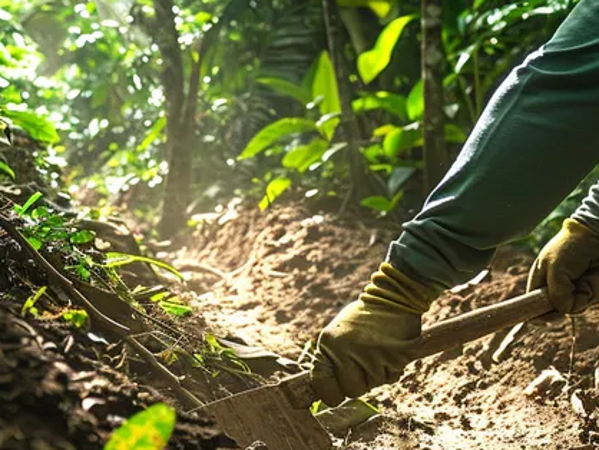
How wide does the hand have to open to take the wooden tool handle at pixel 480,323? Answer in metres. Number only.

0.04

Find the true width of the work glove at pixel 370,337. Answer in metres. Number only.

0.12

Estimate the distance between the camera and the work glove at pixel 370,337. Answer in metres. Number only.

1.30

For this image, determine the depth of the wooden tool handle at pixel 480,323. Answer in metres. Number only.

1.35

